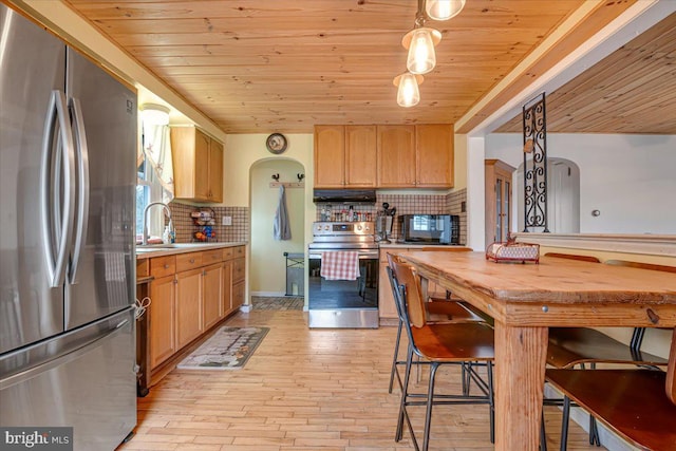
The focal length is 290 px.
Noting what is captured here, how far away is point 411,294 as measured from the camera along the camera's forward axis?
4.11ft

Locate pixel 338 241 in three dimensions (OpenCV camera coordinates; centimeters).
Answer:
(1, 18, 333)

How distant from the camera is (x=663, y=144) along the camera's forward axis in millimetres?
3863

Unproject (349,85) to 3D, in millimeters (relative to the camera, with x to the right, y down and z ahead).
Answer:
(95, -1199, 2467)

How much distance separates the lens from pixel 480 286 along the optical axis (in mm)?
786

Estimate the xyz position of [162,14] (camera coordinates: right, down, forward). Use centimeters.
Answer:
(-102, -122, 167)

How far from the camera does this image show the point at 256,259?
4621mm

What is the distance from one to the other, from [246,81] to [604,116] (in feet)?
12.7

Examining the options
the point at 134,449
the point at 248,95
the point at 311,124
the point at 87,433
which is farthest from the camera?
the point at 311,124

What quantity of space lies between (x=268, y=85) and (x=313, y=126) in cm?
102

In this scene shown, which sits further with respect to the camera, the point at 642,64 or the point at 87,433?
the point at 642,64

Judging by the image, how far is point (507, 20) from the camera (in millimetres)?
1703

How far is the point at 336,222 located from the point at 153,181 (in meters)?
1.95

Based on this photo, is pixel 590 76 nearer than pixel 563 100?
Yes

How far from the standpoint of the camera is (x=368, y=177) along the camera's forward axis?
3.40 metres

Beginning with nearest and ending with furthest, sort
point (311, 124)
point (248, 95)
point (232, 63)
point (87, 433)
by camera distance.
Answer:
point (87, 433)
point (232, 63)
point (248, 95)
point (311, 124)

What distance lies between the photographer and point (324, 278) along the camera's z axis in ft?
9.96

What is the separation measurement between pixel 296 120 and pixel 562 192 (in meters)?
4.10

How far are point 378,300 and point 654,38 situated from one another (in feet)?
9.48

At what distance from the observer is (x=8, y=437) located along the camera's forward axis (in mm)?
904

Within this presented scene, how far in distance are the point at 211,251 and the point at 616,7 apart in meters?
3.18

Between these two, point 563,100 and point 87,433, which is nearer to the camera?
point 87,433

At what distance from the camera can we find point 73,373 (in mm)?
1081
